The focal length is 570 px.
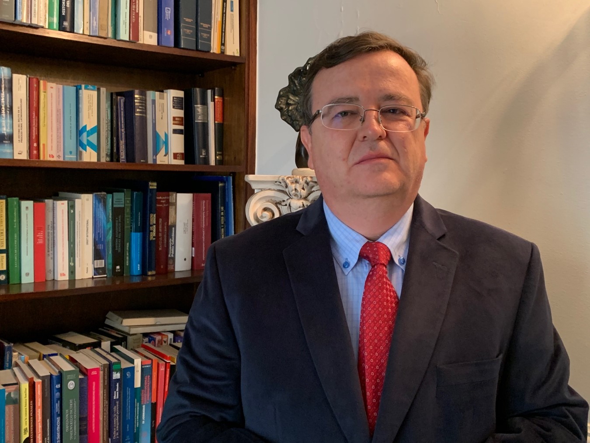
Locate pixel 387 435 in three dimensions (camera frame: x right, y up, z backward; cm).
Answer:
(16, -38, -100)

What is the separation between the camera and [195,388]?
1.16m

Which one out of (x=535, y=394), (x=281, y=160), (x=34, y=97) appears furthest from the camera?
(x=281, y=160)

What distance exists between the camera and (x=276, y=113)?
7.70ft

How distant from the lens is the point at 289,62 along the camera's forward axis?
7.59 ft

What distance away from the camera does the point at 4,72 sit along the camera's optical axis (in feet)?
6.21

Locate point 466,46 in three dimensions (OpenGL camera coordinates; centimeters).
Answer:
(52, 53, -173)

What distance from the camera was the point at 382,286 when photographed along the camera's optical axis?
3.71ft

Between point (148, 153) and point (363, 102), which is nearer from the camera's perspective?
point (363, 102)

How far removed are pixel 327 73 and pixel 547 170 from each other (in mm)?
704

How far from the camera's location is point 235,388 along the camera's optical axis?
118 centimetres

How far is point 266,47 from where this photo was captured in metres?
2.39

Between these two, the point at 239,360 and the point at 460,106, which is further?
the point at 460,106

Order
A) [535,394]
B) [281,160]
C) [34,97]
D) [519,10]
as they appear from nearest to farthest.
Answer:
[535,394], [519,10], [34,97], [281,160]

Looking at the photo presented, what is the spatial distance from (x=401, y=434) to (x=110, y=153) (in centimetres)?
157

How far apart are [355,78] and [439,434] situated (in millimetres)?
712

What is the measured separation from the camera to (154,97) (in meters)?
2.23

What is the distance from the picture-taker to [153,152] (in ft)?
7.33

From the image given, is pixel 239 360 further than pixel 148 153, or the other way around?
pixel 148 153

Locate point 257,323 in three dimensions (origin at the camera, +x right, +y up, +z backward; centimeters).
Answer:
(-8, -20, -114)

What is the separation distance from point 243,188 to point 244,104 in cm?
35

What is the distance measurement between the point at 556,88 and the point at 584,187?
0.89ft

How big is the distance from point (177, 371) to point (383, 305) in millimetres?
455
